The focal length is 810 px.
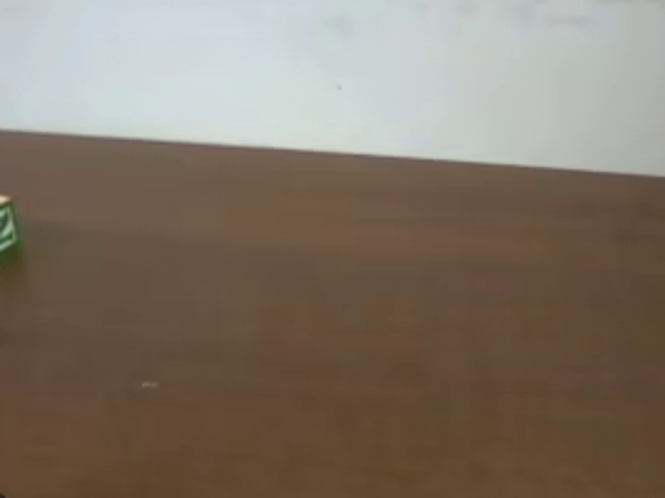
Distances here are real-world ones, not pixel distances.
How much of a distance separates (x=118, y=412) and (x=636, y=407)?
0.24 metres

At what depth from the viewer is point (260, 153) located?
0.62 meters

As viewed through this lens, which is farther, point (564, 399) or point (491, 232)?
point (491, 232)

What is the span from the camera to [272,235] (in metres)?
0.51

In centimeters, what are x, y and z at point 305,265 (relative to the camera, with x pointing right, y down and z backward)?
(-1.5, 1.0, -48.2)

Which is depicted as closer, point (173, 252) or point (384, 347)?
point (384, 347)

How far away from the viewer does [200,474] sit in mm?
335

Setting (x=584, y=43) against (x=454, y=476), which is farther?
(x=584, y=43)

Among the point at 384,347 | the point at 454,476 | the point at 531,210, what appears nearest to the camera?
the point at 454,476

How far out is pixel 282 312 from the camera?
0.44 meters

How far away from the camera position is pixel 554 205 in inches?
21.72

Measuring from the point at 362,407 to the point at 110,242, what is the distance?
0.701 feet

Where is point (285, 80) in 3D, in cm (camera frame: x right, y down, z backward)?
(-3.4, -12.6, -61.3)

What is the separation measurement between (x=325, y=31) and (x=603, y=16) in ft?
0.65

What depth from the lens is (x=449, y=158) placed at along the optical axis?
624 millimetres

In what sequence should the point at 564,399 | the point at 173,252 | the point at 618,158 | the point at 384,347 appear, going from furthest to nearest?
1. the point at 618,158
2. the point at 173,252
3. the point at 384,347
4. the point at 564,399

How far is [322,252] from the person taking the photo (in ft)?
1.62

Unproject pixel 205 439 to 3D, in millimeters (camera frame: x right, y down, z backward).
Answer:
(-53, 82, -353)

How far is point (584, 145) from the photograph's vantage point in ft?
1.98

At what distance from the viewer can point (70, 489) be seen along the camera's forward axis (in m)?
0.33

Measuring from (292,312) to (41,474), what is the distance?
0.491 feet

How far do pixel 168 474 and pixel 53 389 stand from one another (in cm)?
8.1

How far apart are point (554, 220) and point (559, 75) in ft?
0.39
